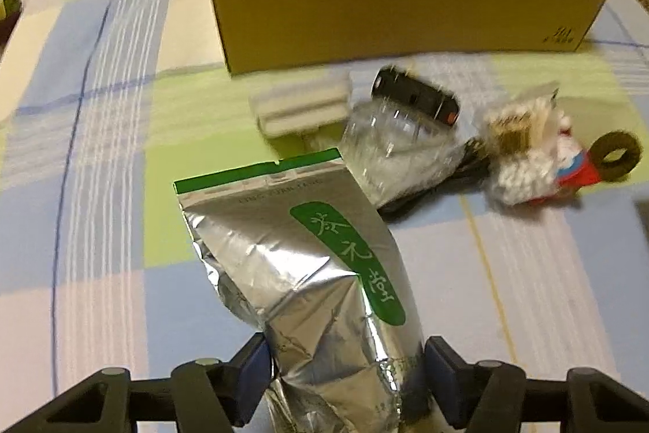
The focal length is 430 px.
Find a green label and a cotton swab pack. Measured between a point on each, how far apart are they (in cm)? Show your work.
Green label: pixel (362, 262), depth: about 13.9 cm
Cotton swab pack: pixel (521, 145), depth: about 25.6 cm
Difference across the image: about 12.5 cm
Depth difference = 25.6 - 13.9 = 11.7 cm
Total distance = sqrt(difference across the image^2 + depth difference^2) = sqrt(12.5^2 + 11.7^2) = 17.1 cm
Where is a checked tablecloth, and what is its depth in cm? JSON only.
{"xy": [102, 221], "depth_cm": 26.4}
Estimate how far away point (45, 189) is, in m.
0.270
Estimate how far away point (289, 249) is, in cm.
13.8
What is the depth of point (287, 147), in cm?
29.5
